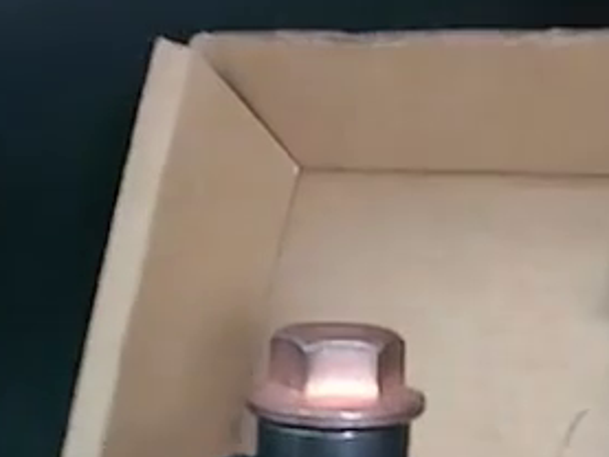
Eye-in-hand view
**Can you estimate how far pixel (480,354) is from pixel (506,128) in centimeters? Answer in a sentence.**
The actual distance between pixel (506,128) and pixel (480,354) is close to 4.0 centimeters.

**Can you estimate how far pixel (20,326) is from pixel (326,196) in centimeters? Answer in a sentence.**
The actual distance between pixel (326,196) and pixel (20,326) is close to 6.7 centimeters.

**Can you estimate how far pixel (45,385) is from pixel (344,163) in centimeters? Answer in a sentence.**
The actual distance between pixel (344,163) and pixel (45,385) is close to 7.3 centimeters.

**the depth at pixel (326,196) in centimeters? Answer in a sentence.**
The distance between the lens and pixel (326,196) is 19.8 centimeters.

